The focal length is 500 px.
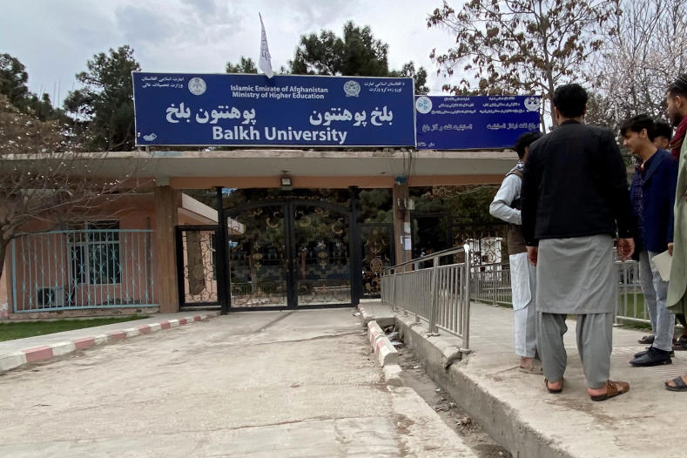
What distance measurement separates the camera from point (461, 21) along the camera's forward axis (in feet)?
53.7

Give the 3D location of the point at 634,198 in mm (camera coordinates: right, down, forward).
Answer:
(2103, -219, 3647)

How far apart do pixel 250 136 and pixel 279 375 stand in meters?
7.02

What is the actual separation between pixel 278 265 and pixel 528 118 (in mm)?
7038

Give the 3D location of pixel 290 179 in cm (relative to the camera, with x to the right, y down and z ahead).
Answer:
(-135, -125, 1270)

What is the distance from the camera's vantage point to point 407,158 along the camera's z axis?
36.6ft

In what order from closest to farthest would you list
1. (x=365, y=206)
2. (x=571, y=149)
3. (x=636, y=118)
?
1. (x=571, y=149)
2. (x=636, y=118)
3. (x=365, y=206)

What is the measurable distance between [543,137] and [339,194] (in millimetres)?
17551

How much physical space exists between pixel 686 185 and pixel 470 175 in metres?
10.8

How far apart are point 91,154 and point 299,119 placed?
4.42 metres

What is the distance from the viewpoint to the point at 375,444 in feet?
9.05

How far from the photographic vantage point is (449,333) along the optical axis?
4.84 meters

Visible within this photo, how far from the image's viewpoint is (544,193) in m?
2.71

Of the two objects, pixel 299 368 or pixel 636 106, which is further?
pixel 636 106

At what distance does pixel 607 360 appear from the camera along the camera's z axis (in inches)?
101

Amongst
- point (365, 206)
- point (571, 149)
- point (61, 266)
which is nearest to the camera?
point (571, 149)

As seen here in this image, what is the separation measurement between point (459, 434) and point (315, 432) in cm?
86

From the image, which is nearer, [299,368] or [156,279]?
[299,368]

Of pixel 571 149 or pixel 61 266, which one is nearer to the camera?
pixel 571 149

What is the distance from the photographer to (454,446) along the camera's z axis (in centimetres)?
274

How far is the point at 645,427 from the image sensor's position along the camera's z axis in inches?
85.2

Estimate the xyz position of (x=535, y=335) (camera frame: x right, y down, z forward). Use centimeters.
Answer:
(126, 70, 333)

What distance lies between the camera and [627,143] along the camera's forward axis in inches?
137
